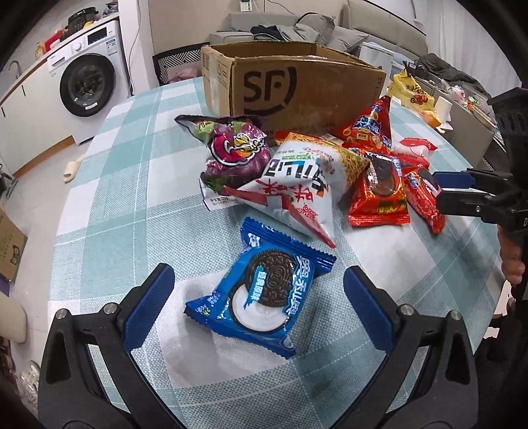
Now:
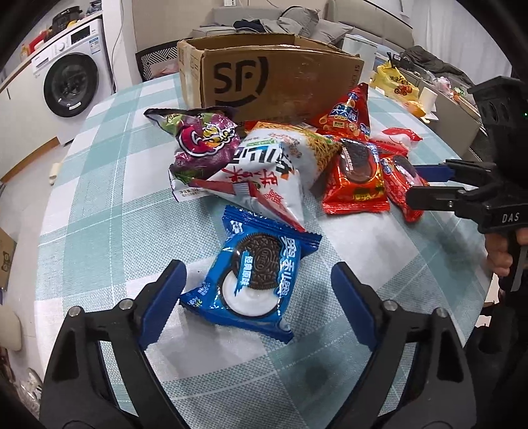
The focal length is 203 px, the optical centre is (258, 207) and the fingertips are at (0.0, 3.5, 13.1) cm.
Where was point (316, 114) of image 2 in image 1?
[340, 126]
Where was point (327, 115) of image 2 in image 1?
[350, 126]
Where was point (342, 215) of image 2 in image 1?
[366, 228]
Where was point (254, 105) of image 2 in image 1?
[281, 114]
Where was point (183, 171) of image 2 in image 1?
[213, 179]
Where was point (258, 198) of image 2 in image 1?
[290, 211]
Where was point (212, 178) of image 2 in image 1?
[244, 187]
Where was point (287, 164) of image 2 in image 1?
[322, 181]
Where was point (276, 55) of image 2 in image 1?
[304, 66]
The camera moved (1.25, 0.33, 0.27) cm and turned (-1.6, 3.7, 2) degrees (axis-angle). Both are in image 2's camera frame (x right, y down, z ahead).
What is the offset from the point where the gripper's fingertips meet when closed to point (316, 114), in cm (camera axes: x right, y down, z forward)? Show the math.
Match in image 1: (340, 126)
Lens distortion: too large to triangulate
Depth by eye: about 23.2 cm
Right of the camera: about 7.4 cm
Down from the camera: about -11.8 cm
From the fingertips = (right, down, depth) - fingertips = (7.4, -11.8, 23.2) - (0.0, 3.5, 13.1) = (7.4, -15.3, 10.1) cm
Between the fingers? no
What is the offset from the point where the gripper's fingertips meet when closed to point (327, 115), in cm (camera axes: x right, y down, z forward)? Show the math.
Match in image 1: (350, 126)
Lens distortion: too large to triangulate
Depth by eye: about 21.7 cm
Right of the camera: about 8.3 cm
Down from the camera: about -11.1 cm
From the fingertips = (right, down, depth) - fingertips = (8.3, -11.1, 21.7) - (0.0, 3.5, 13.1) = (8.3, -14.6, 8.6) cm
Between the fingers? no
